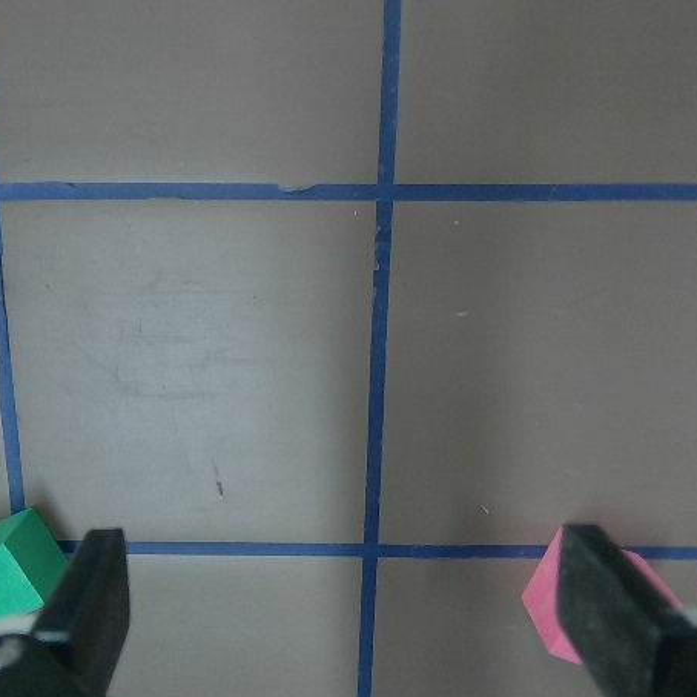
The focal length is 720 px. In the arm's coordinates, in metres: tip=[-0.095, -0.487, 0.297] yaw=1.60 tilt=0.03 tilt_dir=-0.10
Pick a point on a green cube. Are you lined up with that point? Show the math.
Green cube: pixel (9, 567)
Where the gripper would land: (320, 318)
Gap right in the picture ~ -0.191 m
Gap up in the picture ~ -0.141 m
Picture right, in the arm's axes = (cos(yaw), sin(yaw)) = (cos(1.60), sin(1.60)) = (-0.029, 1.000)
Picture up, in the arm's axes = (-sin(yaw), cos(yaw)) = (-1.000, -0.029)
Move = gap right * picture right + gap up * picture up = -0.191 * (-0.029, 1.000) + (-0.141) * (-1.000, -0.029) = (0.147, -0.187) m
New position = tip + move = (-0.095, -0.487) + (0.147, -0.187) = (0.052, -0.674) m
Distance to move = sqrt(0.147**2 + (-0.187)**2) = 0.238 m
Lined up (within 0.02 m)? 0.238 >= 0.02, so no
